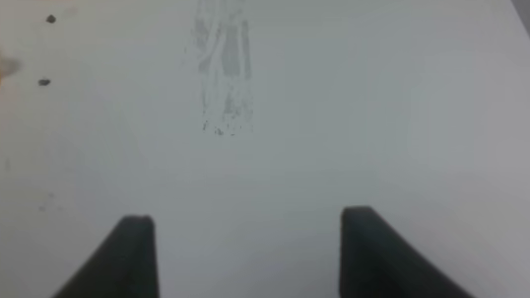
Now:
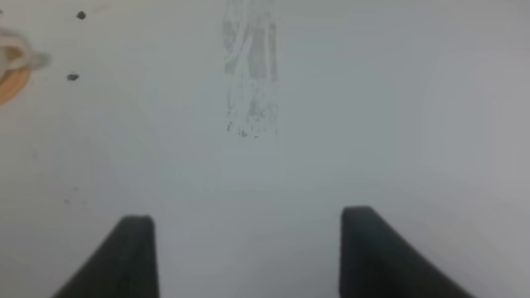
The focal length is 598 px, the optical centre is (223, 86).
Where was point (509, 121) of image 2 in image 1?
[480, 109]
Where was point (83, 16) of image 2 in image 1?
[52, 20]
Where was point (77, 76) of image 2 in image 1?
[48, 81]
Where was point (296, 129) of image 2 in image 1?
[271, 126]
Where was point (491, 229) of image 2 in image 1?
[465, 216]
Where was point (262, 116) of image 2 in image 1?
[237, 114]
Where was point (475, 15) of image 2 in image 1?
[443, 5]
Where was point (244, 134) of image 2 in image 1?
[220, 133]
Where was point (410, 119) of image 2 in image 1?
[383, 111]
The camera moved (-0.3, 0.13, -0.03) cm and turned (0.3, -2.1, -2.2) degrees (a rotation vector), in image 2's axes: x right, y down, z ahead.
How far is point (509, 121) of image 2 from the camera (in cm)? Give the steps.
Match in image 1: (480, 109)
Lens distortion: small
With the camera's turn undone = (480, 109) rotated by (-0.3, 2.1, 2.2) degrees = (505, 123)
Shift in x = 505 - 509 = -4 px, too small to triangulate
Depth ~ 45.3 cm
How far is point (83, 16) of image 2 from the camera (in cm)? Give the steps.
Match in image 1: (52, 20)
Lens distortion: small
With the camera's turn undone = (52, 20) rotated by (-0.3, 2.1, 2.2) degrees = (78, 18)
Shift in x = 78 - 83 = -5 px, too small to triangulate
Depth ~ 51.0 cm
